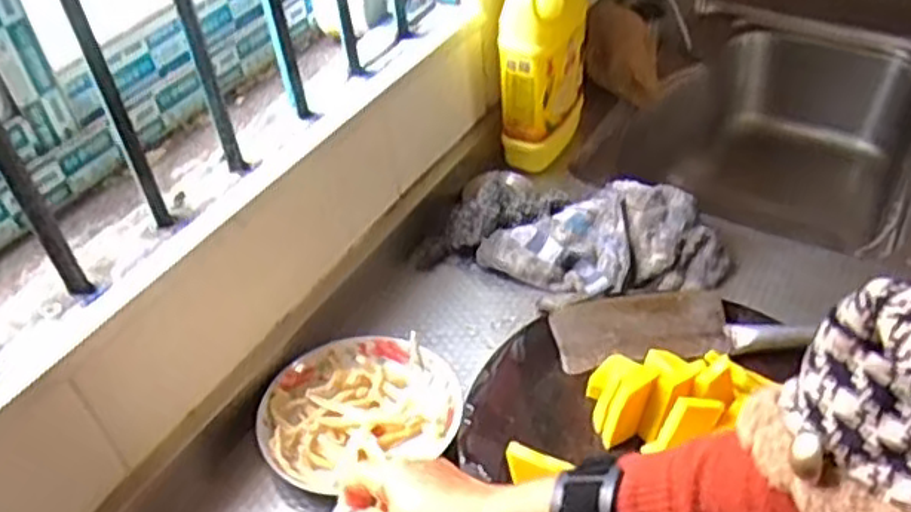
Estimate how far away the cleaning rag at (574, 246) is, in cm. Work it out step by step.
Edge pixels: (423, 245), (732, 270)
Real size ~ 33.0 cm
Size in pixels = sqrt((732 - 423)**2 + (270 - 245)**2) = 310 px
Focal length ~ 830 px
Distance = focal length * real size / size in pixels = 830 * 33.0 / 310 = 88.4 cm
